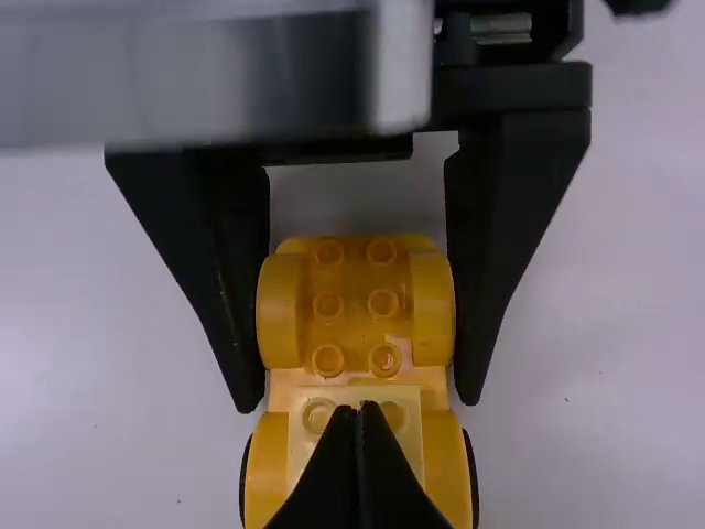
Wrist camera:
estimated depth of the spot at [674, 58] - 17cm
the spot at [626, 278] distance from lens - 14cm
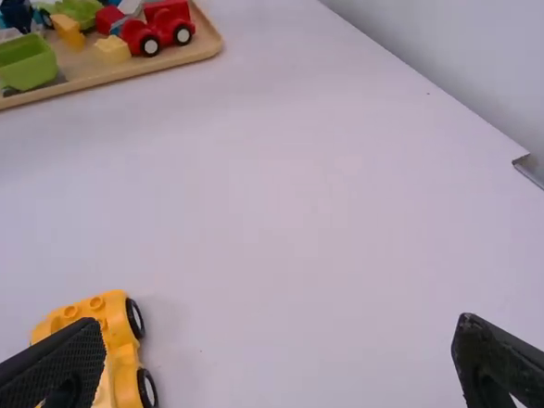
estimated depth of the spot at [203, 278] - 27cm
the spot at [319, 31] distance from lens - 52cm
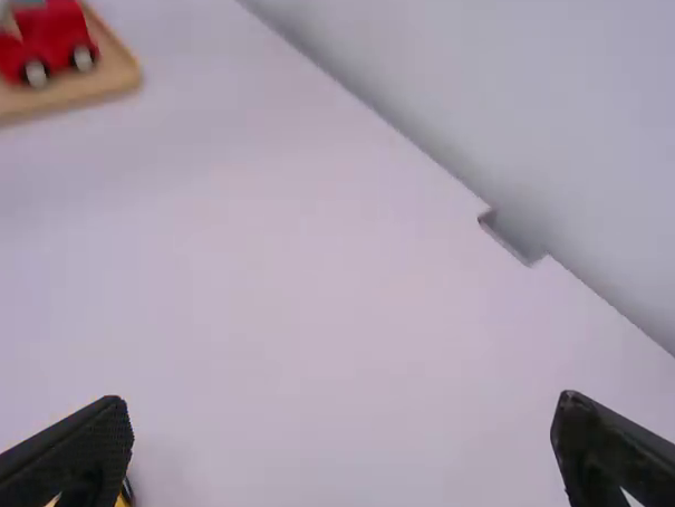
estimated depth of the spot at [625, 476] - 7cm
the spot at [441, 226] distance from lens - 40cm
